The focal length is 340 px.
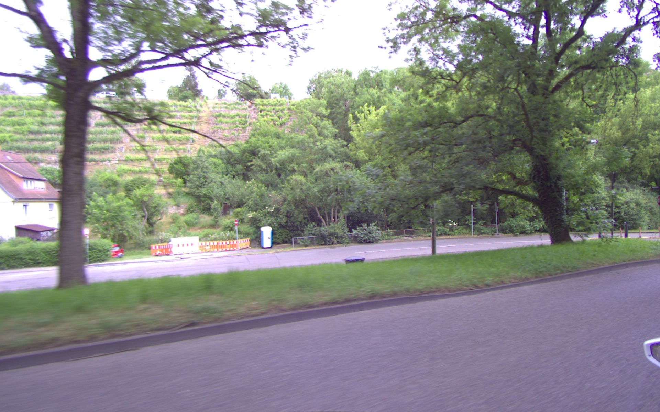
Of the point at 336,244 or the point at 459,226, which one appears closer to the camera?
the point at 336,244

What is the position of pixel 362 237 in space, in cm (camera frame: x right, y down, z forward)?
(275, 249, 3083)

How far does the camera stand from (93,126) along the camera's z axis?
67464 millimetres

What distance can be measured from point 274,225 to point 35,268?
2049 centimetres

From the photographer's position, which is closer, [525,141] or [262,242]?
[525,141]

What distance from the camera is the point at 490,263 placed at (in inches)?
316

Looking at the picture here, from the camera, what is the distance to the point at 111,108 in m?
7.90

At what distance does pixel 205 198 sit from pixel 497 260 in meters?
44.5

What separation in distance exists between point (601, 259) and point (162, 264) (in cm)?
2557

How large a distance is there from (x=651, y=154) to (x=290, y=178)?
3817 cm

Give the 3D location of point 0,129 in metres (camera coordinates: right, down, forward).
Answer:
(-62.41, -14.25, 63.56)

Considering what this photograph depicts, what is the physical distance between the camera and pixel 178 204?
158ft

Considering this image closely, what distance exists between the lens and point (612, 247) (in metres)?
10.9

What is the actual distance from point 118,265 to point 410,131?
24495mm

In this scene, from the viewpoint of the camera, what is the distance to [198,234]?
1577 inches

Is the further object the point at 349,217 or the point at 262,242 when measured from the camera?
the point at 349,217

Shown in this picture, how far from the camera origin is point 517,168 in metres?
17.5

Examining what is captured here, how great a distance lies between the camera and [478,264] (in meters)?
7.83

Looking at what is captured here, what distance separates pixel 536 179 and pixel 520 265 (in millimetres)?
7841

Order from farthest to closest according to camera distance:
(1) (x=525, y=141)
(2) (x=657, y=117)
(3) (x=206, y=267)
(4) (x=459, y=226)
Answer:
1. (2) (x=657, y=117)
2. (4) (x=459, y=226)
3. (3) (x=206, y=267)
4. (1) (x=525, y=141)

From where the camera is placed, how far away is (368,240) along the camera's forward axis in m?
30.6

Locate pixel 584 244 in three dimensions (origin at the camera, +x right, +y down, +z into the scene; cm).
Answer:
(804, 112, 1081)

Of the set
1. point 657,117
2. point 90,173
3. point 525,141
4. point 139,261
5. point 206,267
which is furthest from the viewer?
point 90,173
